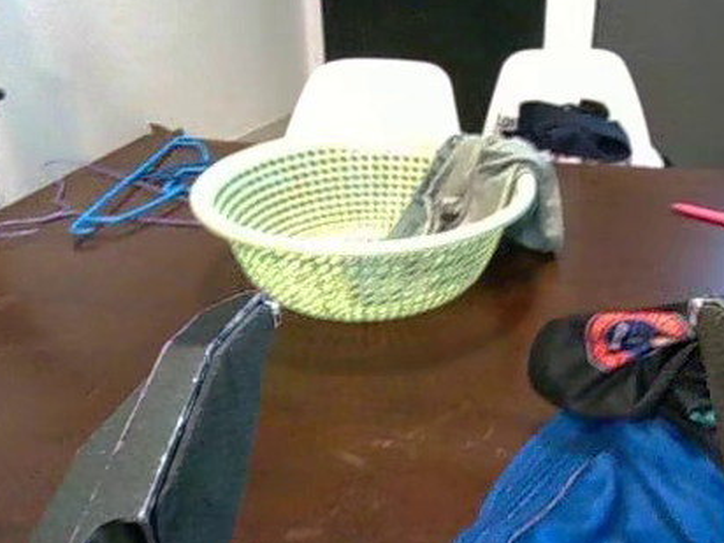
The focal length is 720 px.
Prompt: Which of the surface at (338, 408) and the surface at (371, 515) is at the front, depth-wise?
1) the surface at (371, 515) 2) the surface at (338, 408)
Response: 1

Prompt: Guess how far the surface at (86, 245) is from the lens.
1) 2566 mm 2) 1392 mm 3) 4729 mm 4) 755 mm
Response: 4

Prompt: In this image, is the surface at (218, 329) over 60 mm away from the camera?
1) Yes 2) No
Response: 1

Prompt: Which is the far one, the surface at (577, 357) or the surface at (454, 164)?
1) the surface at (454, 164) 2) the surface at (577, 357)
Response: 1

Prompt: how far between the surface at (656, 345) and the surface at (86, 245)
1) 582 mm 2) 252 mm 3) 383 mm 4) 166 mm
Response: 1

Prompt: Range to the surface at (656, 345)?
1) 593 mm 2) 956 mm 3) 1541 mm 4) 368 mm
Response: 4

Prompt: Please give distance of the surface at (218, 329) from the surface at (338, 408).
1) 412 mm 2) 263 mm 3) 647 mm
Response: 1

